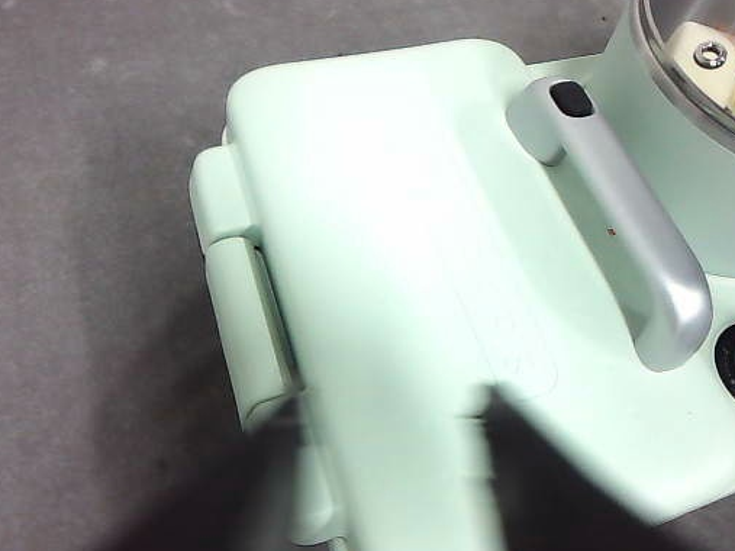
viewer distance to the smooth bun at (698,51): 32.3cm.
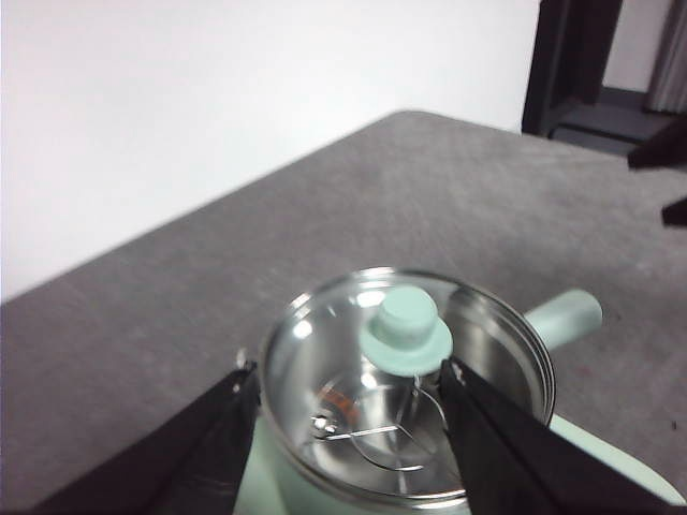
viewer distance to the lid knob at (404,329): 24.3cm.
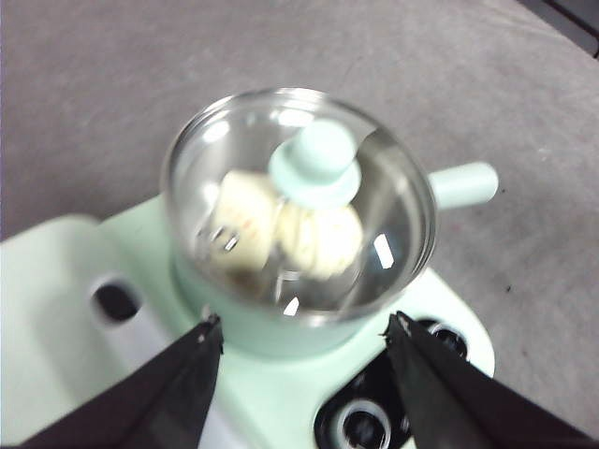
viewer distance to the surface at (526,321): 39.6cm.
